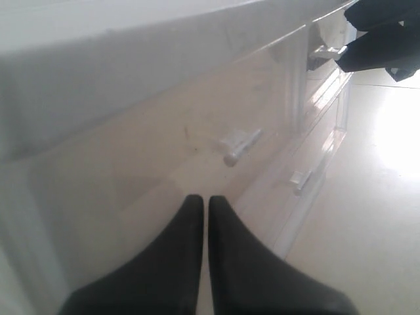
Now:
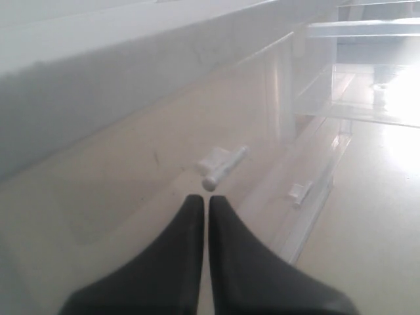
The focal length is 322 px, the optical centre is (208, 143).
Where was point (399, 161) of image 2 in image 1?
[392, 158]
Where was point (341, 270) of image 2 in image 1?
[333, 258]
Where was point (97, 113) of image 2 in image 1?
[148, 82]
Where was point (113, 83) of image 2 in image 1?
[162, 56]
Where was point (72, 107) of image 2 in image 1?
[131, 74]
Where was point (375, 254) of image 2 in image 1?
[365, 245]
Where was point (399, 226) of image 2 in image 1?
[390, 220]
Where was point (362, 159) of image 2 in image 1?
[356, 156]
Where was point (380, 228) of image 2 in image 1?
[372, 221]
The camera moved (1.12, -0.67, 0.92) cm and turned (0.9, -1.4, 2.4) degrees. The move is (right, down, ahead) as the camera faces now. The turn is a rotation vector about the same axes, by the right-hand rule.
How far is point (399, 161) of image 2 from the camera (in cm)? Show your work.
In image 1: (392, 158)
Lens distortion: small
Corrected for the turn = (392, 158) rotated by (-0.9, 1.4, -2.4) degrees = (403, 155)
Shift in y = 155 - 161 = -6 px, too small to triangulate
Depth by eye ~ 45.5 cm
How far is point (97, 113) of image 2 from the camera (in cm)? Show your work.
In image 1: (148, 82)
Lens distortion: small
Corrected for the turn = (148, 82) rotated by (-0.9, 1.4, -2.4) degrees = (154, 90)
Shift in x = 154 - 97 = 57 px
Pixels from centre = 154 - 208 = -54 px
Depth = (focal length * move right - pixels from centre * move ahead) / shift = (322 * 1.12 - (-54) * 0.92) / 57 = (360.64 - (-49.68)) / 57 = 410.32 / 57 = 7.2 cm
